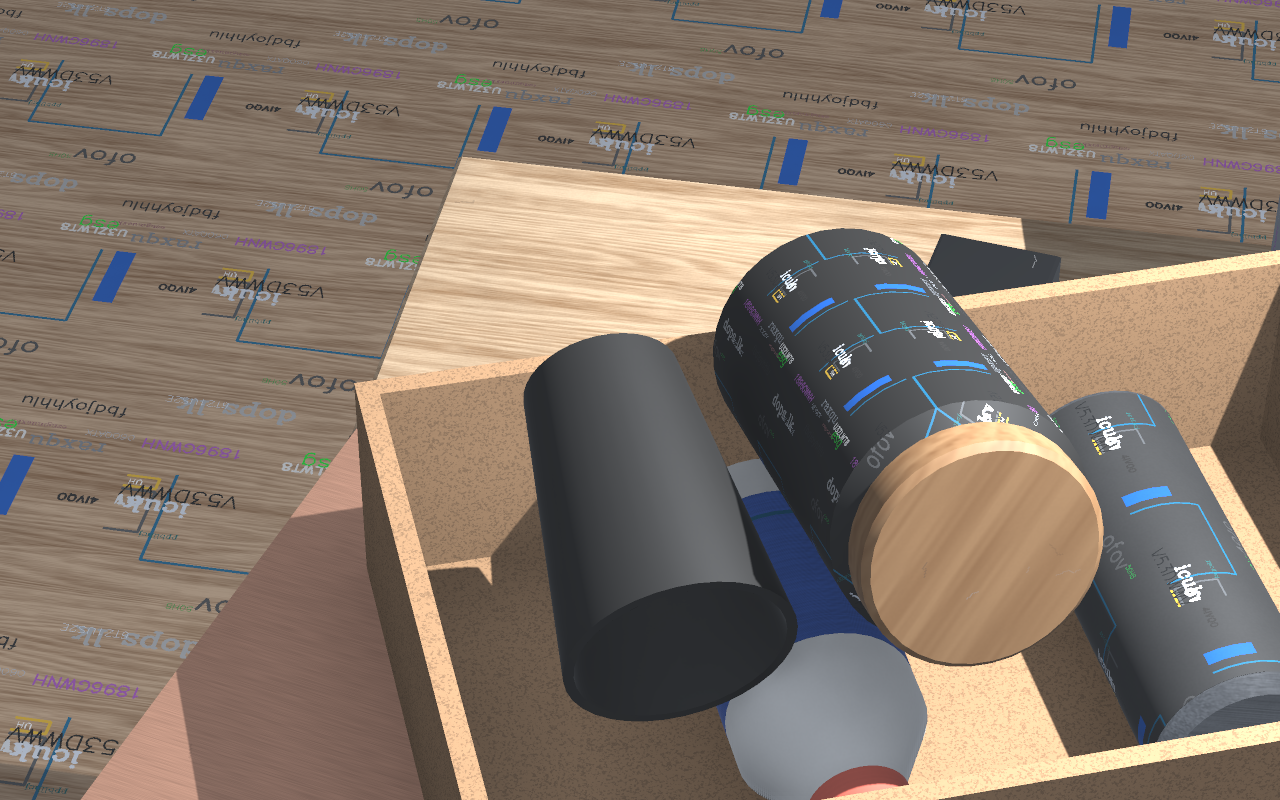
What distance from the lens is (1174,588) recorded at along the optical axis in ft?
3.043

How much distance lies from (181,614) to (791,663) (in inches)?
43.71

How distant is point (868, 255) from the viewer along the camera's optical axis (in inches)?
36.65

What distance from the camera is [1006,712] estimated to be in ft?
3.154

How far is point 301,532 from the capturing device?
1026 mm

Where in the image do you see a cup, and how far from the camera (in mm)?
(646,538), 867 mm

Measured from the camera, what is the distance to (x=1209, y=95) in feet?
7.838

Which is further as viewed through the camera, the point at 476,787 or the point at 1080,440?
the point at 1080,440

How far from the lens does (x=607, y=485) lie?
2.895 feet

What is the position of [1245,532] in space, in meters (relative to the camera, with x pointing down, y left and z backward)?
(0.042, -0.191, -1.023)

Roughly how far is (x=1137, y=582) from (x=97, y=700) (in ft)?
3.552

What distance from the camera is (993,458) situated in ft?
2.725

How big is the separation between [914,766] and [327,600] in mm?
191

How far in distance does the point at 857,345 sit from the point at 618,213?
28.5 centimetres

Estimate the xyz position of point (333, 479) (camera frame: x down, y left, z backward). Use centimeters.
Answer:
(2.6, 9.9, -104.5)

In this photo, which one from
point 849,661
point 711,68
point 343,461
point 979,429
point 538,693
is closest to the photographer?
point 979,429

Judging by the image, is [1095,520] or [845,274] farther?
[845,274]

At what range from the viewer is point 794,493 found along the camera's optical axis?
883mm
